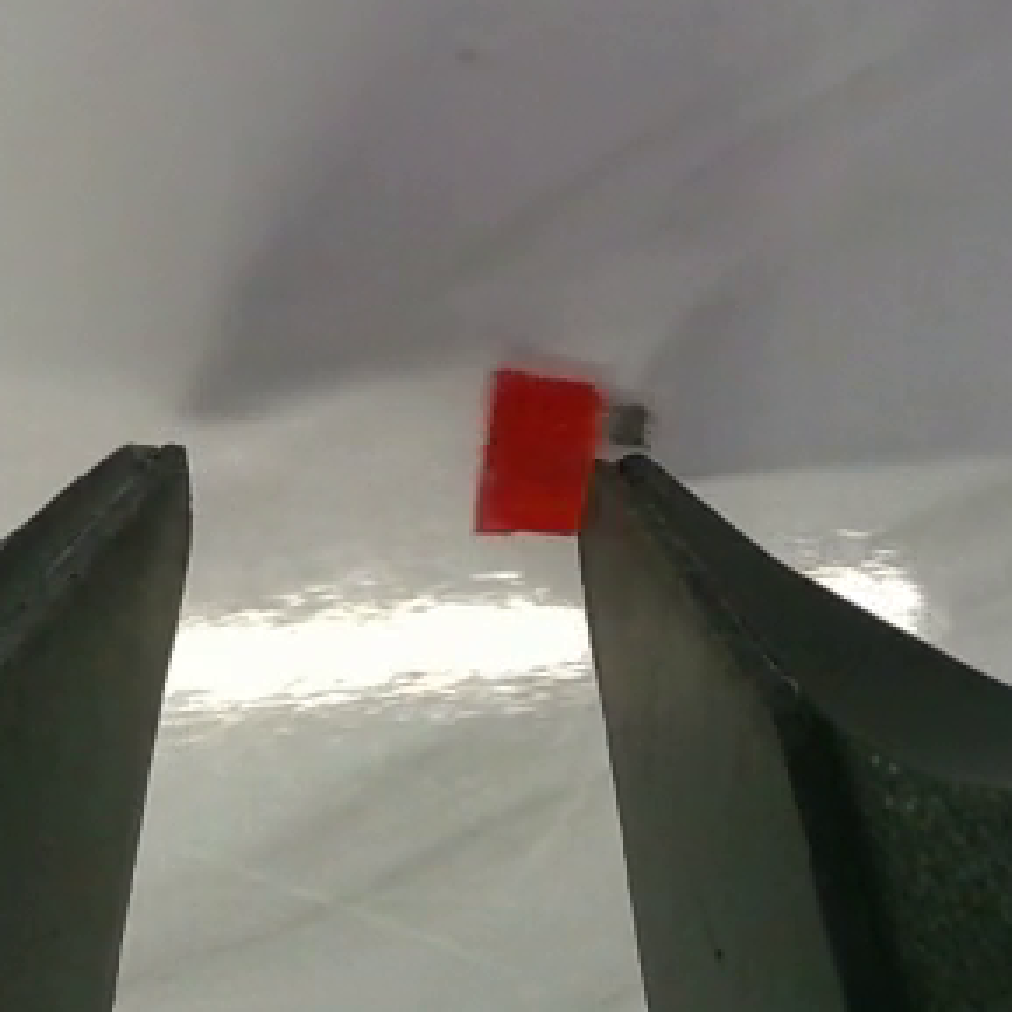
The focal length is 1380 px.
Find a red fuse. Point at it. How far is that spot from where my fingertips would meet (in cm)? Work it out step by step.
Where the fingertips would meet: at (356, 480), depth: about 14.9 cm
Red fuse: at (544, 418), depth: about 15.5 cm
Forward = object depth - fingertip depth = 15.5 - 14.9 = 0.6 cm
Right of the fingertips: about 2.1 cm
Down from the fingertips: about -0.6 cm
Distance = sqrt(forward^2 + right^2 + down^2) = sqrt(0.6^2 + 2.1^2 + (-0.6)^2) = 2.3 cm
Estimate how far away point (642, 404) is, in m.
0.153
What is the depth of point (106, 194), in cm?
15.2
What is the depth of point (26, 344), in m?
0.160
